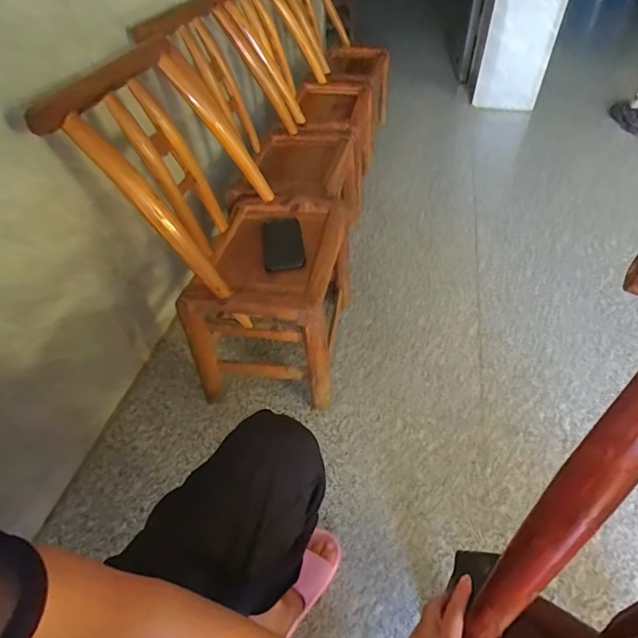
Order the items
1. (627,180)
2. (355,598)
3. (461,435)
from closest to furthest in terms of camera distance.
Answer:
(355,598), (461,435), (627,180)

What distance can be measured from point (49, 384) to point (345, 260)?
0.659 m

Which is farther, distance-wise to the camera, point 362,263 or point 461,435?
point 362,263

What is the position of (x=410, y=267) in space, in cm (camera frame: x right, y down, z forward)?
(26.0, -14.6, 122.5)

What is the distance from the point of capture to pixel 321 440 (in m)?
0.903

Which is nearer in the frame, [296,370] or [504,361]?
[296,370]

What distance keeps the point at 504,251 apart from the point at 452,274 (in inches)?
8.01

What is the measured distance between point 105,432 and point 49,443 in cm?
11.6

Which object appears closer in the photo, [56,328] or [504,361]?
[56,328]

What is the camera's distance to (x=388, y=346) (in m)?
1.049

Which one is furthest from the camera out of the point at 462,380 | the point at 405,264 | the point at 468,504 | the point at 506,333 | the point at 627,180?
the point at 627,180

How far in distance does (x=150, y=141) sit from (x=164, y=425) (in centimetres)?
54.9

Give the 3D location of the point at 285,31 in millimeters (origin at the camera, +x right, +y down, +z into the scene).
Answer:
(-131, -1124, 1690)

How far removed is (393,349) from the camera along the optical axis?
1040 mm

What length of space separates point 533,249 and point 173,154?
3.453 feet

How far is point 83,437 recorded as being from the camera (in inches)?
33.86

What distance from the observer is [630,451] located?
0.957ft

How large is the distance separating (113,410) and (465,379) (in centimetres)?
77.7

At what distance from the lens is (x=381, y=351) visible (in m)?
1.039

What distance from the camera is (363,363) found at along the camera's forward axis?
101.6 cm

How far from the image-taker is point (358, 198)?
1290mm

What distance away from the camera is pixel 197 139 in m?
1.095

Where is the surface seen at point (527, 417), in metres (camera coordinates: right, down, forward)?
(0.445, 0.209, 0.920)
